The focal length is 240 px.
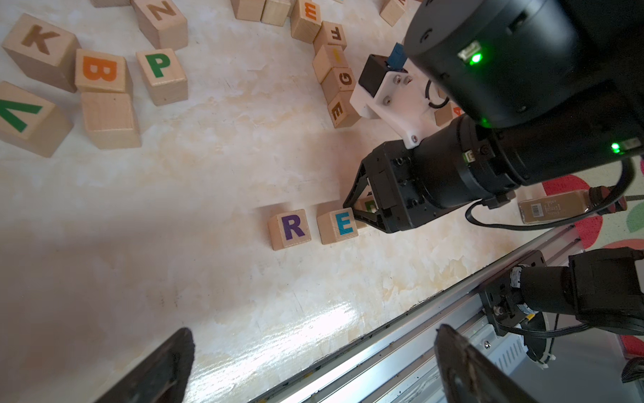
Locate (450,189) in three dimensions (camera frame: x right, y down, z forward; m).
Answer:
(0.091, -0.008, 0.174)

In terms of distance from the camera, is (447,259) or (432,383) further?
(447,259)

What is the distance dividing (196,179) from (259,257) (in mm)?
89

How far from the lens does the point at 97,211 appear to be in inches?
6.87

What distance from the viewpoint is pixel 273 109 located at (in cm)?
26.9

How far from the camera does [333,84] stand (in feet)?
0.95

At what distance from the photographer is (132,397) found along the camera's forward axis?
62mm

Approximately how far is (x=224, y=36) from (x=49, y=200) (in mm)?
215

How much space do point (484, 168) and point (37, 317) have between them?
303 millimetres

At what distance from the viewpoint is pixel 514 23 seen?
9.0 centimetres

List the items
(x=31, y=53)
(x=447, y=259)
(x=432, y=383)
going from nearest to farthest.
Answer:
(x=31, y=53) < (x=432, y=383) < (x=447, y=259)

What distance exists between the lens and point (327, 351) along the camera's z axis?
0.24 meters

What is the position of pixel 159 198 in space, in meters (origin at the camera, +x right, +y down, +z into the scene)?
(-0.139, -0.003, 0.197)

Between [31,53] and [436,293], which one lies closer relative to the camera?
[31,53]

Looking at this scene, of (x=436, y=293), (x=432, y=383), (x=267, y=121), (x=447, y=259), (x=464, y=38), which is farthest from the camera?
(x=447, y=259)

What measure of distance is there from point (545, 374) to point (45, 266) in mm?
633

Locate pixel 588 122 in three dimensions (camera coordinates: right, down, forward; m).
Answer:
(0.123, -0.034, 0.117)

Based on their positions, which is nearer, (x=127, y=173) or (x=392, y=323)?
(x=127, y=173)

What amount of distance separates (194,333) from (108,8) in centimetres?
28.4

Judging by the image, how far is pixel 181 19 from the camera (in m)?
0.21

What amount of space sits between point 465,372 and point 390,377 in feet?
0.75

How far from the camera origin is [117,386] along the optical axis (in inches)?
2.50

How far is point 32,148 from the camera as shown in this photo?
152mm
